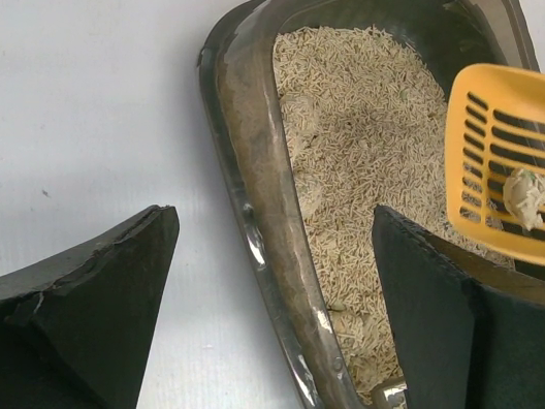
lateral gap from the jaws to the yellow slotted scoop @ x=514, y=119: Right by 0.146m
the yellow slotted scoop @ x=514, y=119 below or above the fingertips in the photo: Above
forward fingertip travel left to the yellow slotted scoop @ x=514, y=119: 0.097m
